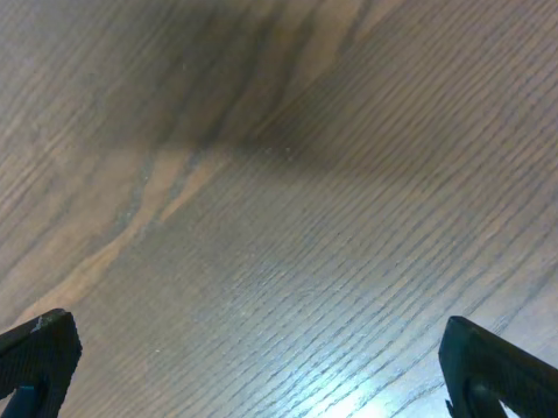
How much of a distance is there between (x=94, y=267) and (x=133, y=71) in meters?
0.123

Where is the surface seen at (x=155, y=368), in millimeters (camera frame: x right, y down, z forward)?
(-75, 96, 223)

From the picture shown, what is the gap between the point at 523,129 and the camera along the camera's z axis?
0.653 feet

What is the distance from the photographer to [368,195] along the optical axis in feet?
0.684

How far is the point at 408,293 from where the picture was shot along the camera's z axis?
0.206 metres

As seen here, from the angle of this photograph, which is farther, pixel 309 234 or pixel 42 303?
pixel 42 303

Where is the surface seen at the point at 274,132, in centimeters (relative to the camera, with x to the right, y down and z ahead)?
(-0.3, -4.4, 21.5)

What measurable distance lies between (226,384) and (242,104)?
16.3cm

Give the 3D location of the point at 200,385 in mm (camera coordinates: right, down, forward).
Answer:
(-46, 104, 220)

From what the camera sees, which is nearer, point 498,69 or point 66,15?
point 498,69

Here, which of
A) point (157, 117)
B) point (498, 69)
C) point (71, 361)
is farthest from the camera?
point (157, 117)

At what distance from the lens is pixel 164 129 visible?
0.222 metres

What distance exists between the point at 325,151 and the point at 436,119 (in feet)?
0.196

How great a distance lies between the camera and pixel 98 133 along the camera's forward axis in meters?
0.228

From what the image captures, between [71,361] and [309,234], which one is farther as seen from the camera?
[309,234]

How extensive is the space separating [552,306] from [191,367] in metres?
0.195

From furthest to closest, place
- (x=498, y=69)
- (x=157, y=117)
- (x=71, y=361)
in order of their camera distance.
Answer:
(x=157, y=117), (x=498, y=69), (x=71, y=361)

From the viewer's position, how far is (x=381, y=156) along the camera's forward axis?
0.208 m

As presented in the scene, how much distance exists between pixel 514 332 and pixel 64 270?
0.848ft

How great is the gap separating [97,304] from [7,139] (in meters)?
0.125

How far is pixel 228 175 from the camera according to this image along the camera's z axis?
0.218 meters

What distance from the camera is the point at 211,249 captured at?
0.219 m

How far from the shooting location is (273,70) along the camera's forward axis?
0.704 ft
